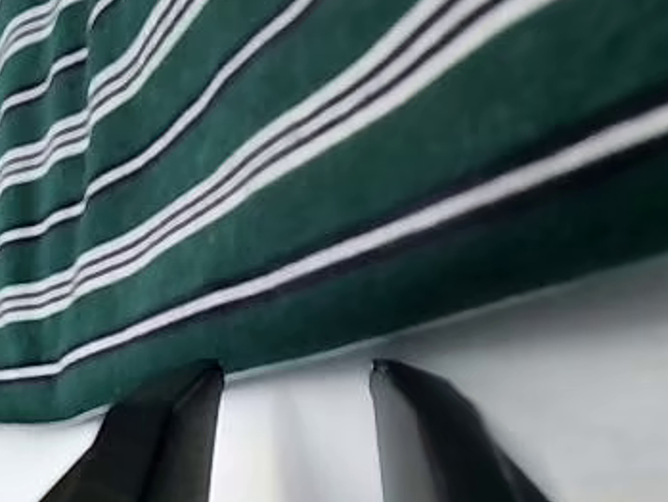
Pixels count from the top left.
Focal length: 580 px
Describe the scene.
A green fabric with white and black stripes fills most of the view, with some folds at the left. Its edge lies across a plain, pale surface. Two dark gripper fingers reach in from the bottom, their tips near the fabric's edge.
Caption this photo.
A gripper's two dark fingers approach the edge of a green striped fabric.
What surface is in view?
A plain, smooth white or light grey surface is in view.
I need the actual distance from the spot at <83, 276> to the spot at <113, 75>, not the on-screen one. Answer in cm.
5.0
